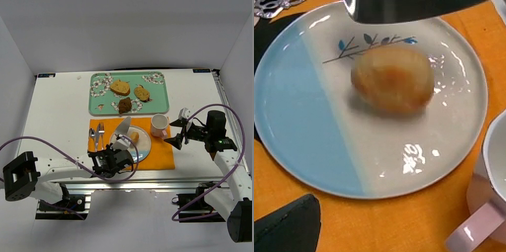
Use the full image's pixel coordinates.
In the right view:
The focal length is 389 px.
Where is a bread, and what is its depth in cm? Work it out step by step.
Location: (392, 77)
Edges: (351, 80), (434, 80)
Apparent size = 434 − 351 = 83 px
True size ≈ 7.0 cm
Distance from the camera = focal length × true size / apparent size = 389 × 7.0 / 83 = 32.8 cm
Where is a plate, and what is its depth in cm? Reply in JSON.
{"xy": [305, 116], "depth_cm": 33.9}
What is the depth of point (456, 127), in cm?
34.7
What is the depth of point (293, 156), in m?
0.324
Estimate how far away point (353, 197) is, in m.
0.309
